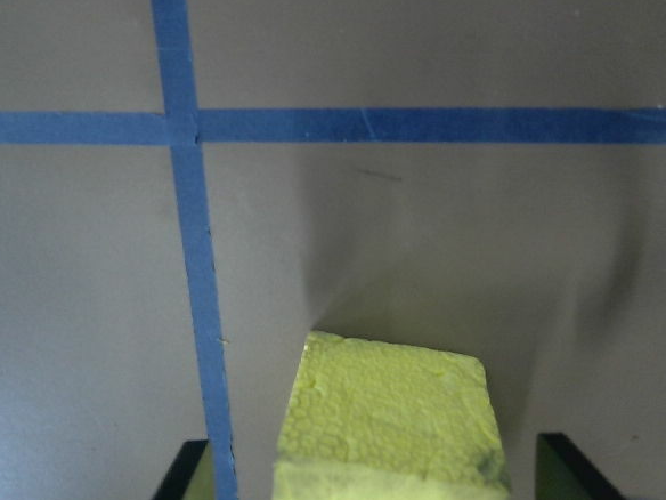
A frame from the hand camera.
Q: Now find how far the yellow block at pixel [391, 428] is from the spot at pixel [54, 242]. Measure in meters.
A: 0.126
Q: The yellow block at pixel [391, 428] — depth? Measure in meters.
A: 0.141
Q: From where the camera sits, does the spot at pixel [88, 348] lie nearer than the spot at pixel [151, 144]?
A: no
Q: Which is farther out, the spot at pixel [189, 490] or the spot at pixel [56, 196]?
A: spot at pixel [56, 196]
